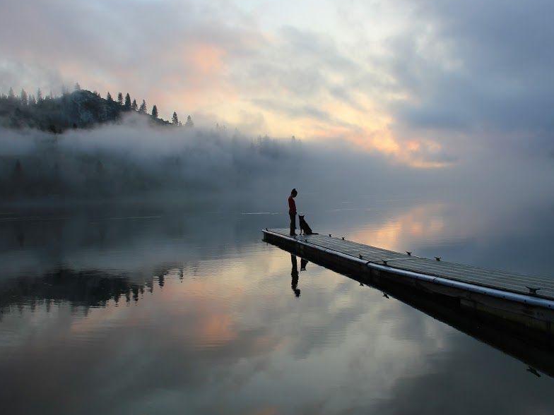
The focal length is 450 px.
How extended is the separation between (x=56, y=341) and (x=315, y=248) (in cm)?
1610

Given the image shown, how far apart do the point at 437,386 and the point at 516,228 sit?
39.6 meters

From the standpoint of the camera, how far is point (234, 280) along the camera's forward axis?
19.7 meters

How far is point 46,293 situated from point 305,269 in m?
11.7

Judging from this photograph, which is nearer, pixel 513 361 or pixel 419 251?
pixel 513 361

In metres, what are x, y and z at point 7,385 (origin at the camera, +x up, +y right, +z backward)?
(-3.58, -5.42, -8.94)

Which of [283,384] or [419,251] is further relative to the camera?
[419,251]

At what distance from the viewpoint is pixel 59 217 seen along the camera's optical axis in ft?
231

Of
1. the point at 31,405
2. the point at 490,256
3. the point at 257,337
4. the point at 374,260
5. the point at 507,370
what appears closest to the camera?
the point at 31,405

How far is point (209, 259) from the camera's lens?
2599 cm

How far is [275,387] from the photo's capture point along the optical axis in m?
8.80

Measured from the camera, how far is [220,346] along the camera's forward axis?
36.7 feet

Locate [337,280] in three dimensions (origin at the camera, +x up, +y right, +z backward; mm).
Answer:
(-3194, 2628, -19509)

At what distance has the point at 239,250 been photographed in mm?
29773

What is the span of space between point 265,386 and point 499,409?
14.0 ft

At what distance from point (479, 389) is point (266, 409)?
421cm

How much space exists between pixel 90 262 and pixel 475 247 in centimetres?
2504

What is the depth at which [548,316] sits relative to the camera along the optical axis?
35.6 feet

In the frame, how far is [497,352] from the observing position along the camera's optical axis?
1078cm

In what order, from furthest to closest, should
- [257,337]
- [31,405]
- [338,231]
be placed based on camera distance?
[338,231] → [257,337] → [31,405]

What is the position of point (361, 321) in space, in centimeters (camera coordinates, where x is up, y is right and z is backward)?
(-341, 252, -1336)

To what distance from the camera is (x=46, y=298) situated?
16.5 metres

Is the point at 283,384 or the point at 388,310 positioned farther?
the point at 388,310
